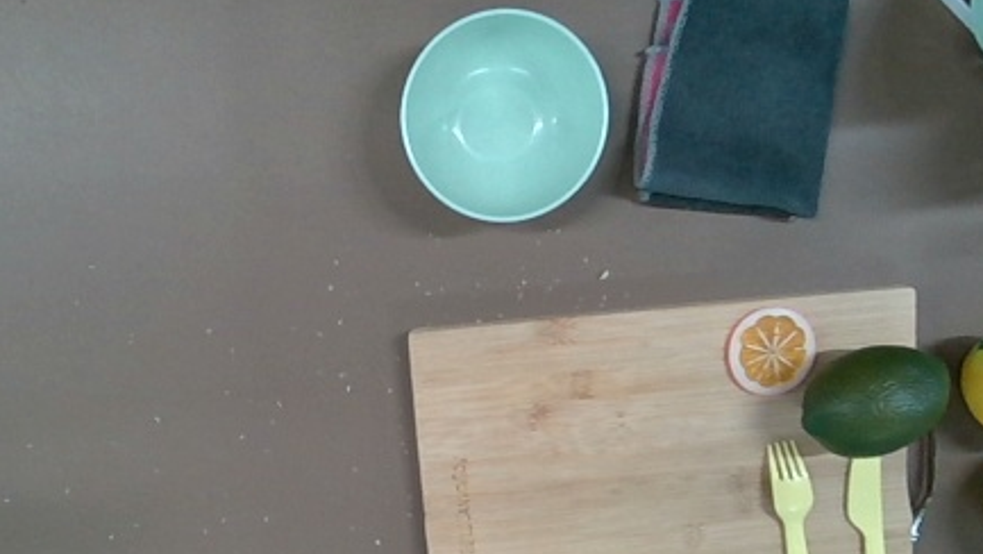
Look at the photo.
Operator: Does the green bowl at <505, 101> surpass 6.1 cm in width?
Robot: yes
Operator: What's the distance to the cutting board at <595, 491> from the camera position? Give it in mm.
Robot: 586 mm
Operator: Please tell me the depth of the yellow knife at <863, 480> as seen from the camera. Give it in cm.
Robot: 57.8 cm
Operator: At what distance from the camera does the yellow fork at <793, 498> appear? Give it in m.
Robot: 0.574 m
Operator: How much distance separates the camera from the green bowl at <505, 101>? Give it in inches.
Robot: 21.4 in
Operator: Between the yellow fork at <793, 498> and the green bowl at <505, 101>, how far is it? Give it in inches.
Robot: 12.5 in
